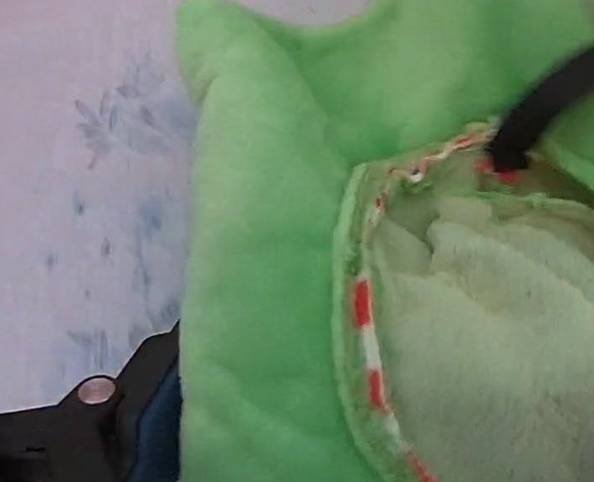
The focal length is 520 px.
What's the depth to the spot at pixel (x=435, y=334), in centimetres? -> 8.4 cm
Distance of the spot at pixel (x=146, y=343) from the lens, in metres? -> 0.096 m
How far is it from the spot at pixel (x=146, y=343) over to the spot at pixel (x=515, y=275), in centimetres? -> 6.9 cm
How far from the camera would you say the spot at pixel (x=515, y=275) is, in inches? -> 3.4 in
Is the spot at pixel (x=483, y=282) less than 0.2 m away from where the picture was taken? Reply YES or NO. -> YES
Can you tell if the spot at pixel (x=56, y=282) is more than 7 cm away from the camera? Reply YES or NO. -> YES
